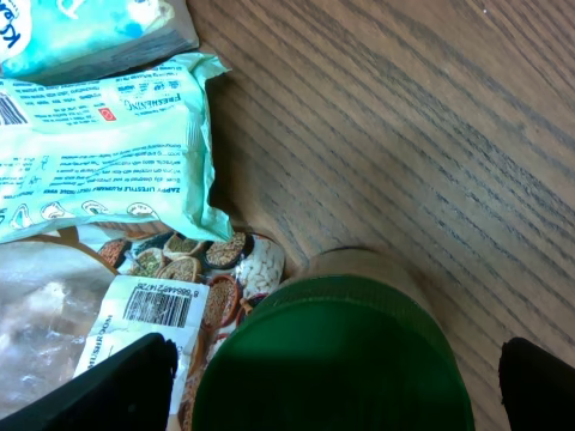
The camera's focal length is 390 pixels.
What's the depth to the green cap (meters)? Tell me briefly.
Around 0.09 m.
